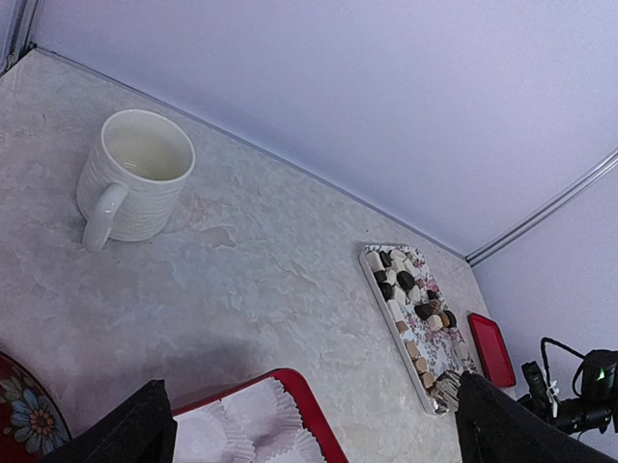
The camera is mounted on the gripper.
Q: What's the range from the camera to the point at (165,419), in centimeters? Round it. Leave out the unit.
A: 9
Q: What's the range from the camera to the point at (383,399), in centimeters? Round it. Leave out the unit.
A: 39
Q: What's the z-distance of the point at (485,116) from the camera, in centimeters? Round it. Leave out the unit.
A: 56
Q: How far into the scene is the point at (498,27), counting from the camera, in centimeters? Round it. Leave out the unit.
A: 42
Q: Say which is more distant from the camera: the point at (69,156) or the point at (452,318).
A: point at (452,318)
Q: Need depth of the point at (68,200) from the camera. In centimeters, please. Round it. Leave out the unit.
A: 27
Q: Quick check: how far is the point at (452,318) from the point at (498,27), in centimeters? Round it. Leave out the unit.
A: 52
